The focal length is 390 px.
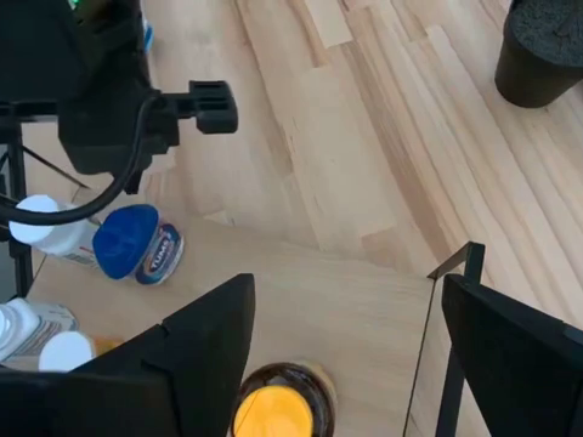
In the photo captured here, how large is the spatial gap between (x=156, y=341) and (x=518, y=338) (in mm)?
65

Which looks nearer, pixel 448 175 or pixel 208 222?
pixel 208 222

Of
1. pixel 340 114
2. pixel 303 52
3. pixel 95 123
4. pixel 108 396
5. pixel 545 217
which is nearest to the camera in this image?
pixel 108 396

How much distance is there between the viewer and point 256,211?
0.47 m

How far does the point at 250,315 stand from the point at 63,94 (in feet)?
0.55

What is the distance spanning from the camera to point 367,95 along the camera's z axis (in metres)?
0.51

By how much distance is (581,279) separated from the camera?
0.40 metres

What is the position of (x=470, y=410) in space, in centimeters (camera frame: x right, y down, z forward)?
(17.8, 19.1, 37.7)

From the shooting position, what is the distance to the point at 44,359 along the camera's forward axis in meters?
0.33

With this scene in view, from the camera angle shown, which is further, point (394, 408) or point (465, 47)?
point (465, 47)

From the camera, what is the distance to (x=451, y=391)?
224 mm

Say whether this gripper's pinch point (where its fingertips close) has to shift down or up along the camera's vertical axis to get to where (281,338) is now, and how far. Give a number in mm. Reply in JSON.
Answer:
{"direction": "down", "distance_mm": 95}

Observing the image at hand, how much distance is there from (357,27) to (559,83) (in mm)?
269

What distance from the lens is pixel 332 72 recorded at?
52.5cm

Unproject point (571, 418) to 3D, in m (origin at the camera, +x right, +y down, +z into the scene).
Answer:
(0.044, 0.031, 0.058)

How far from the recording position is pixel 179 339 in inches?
2.69

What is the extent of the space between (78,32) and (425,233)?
1.216 feet

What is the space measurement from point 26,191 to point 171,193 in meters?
0.19

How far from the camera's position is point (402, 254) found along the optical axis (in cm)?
43.4

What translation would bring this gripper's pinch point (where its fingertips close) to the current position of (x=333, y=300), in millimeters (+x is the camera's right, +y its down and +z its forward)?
(24, 61, 276)

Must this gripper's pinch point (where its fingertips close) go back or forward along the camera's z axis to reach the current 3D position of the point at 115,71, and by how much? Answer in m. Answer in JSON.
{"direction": "forward", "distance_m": 0.148}

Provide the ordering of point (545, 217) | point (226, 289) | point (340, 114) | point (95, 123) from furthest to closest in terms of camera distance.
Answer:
point (340, 114)
point (545, 217)
point (95, 123)
point (226, 289)

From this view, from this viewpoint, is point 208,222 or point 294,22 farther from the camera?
point 294,22

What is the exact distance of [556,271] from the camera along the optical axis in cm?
40.7

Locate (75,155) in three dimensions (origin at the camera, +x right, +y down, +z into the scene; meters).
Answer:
(-0.130, -0.038, 0.247)

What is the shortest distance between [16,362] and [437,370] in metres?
0.41

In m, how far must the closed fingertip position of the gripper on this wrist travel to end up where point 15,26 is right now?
0.18
